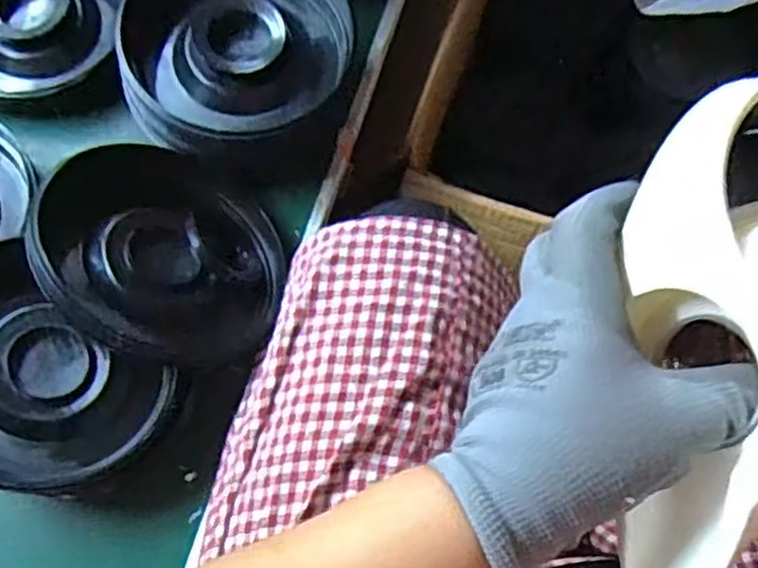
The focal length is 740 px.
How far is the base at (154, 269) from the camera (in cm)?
46.9
